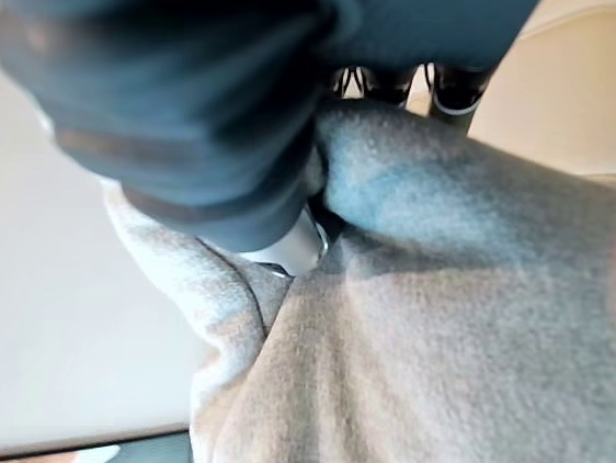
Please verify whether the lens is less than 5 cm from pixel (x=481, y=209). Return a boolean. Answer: false
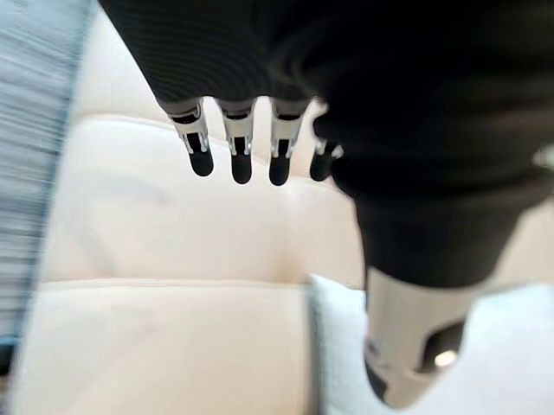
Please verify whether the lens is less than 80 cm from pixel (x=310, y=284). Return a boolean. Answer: true
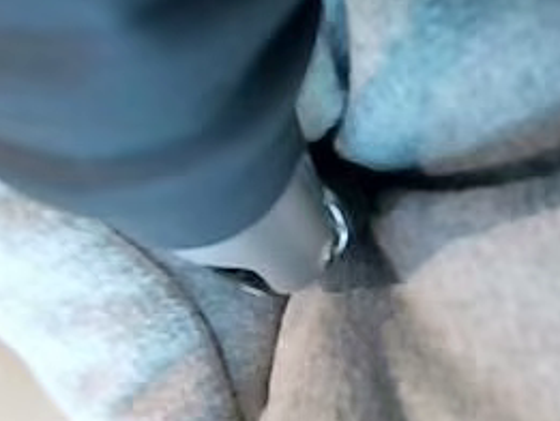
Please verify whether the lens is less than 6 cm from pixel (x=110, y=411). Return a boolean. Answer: false
